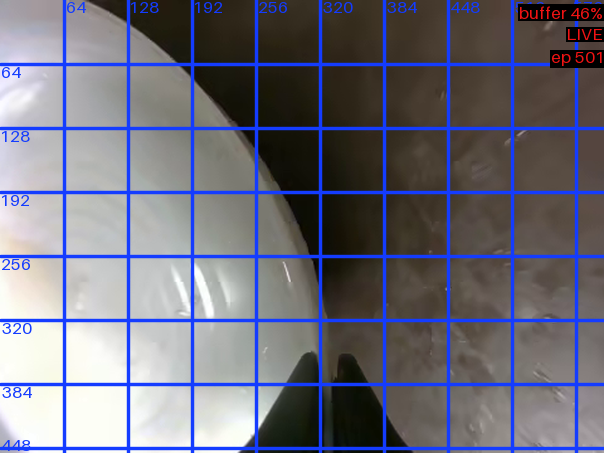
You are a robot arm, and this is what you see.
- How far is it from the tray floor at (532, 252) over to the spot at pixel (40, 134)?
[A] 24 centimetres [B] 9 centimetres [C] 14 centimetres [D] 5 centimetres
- [C] 14 centimetres
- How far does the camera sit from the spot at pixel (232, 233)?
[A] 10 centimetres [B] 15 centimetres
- [A] 10 centimetres
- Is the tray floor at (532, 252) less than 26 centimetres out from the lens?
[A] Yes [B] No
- [A] Yes
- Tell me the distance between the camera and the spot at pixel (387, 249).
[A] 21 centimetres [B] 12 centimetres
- [B] 12 centimetres
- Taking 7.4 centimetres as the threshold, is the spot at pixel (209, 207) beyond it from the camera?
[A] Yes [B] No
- [A] Yes
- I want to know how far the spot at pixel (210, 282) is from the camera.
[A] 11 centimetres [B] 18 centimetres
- [A] 11 centimetres
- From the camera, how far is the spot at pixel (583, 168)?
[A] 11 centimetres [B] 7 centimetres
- [A] 11 centimetres
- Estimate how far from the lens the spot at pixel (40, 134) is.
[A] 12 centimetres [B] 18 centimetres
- [A] 12 centimetres
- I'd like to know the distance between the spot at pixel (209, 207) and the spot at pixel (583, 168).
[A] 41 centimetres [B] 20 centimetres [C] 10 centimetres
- [C] 10 centimetres
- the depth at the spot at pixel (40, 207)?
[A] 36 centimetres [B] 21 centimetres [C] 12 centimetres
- [C] 12 centimetres
